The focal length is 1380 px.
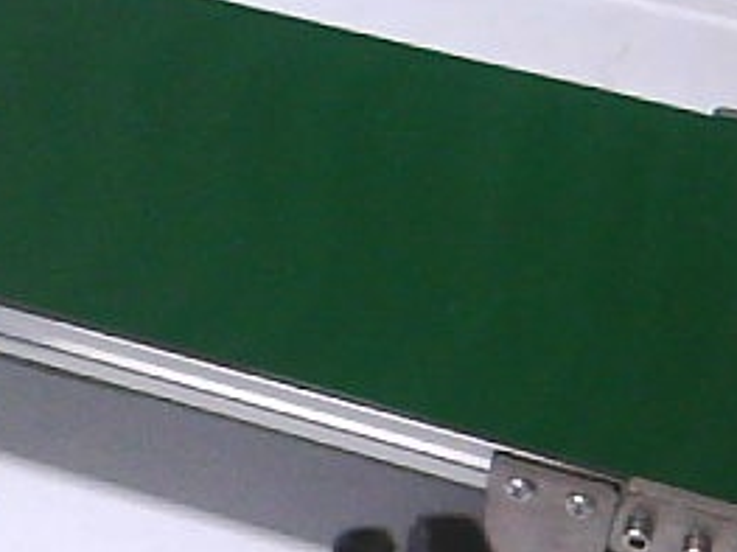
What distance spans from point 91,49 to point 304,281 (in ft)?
0.41

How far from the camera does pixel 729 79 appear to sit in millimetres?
567

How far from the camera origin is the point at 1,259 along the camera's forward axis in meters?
0.39

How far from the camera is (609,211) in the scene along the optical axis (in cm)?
40.5

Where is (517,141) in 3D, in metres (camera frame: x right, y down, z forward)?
(0.046, -0.042, 0.424)

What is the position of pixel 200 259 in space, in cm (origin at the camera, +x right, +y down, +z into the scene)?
(-4.7, -0.5, 38.6)

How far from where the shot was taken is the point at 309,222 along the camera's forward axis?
39.7cm

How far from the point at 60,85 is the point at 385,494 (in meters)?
0.16

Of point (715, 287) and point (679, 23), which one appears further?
point (679, 23)

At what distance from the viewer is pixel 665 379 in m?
0.36

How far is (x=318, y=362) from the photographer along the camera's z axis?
14.22 inches

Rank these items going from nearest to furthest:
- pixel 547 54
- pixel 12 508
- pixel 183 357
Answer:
pixel 183 357 → pixel 12 508 → pixel 547 54

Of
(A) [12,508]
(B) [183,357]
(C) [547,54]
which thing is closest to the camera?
(B) [183,357]

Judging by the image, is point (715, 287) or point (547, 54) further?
point (547, 54)

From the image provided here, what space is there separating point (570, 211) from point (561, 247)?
0.02 meters

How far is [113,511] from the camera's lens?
1.350ft

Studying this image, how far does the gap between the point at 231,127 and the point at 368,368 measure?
0.342ft

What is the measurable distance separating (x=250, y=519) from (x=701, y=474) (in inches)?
5.45

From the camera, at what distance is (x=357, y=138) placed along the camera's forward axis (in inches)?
16.64

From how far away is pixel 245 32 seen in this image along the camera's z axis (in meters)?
0.46

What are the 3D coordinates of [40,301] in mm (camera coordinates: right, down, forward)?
(-88, 7, 374)

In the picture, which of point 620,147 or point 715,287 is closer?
point 715,287
